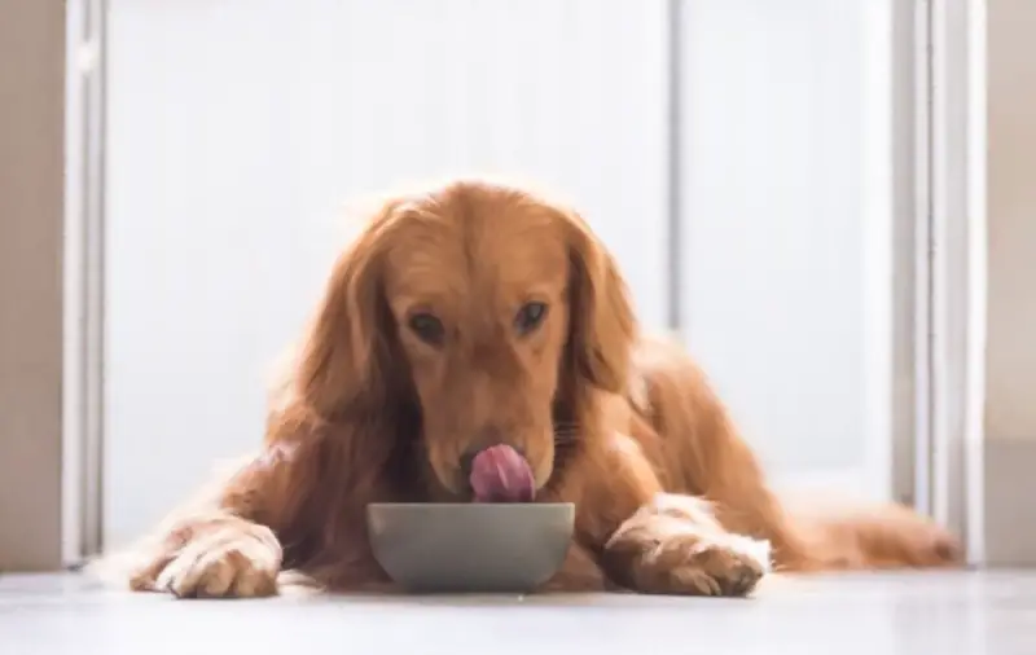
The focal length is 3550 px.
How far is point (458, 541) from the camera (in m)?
2.631
